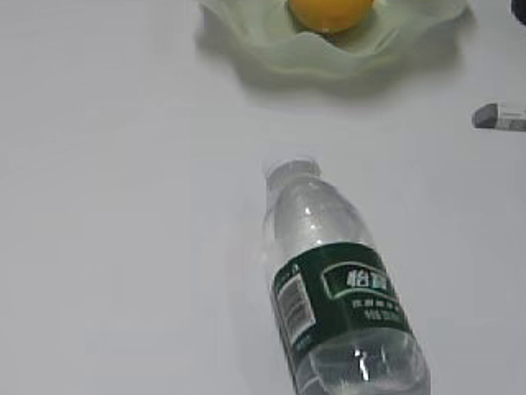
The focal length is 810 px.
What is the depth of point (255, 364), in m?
0.42
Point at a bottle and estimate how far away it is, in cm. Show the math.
Pixel: (352, 353)
Edge pixels: (276, 322), (388, 277)
Span in pixels = √((388 − 276)² + (322 − 277)²) = 121 px
Physical span ≈ 5.8 cm
Depth = focal length × physical span / span in pixels = 810 × 5.8 / 121 = 38.8 cm
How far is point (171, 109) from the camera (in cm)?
56.8
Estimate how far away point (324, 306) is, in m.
0.38
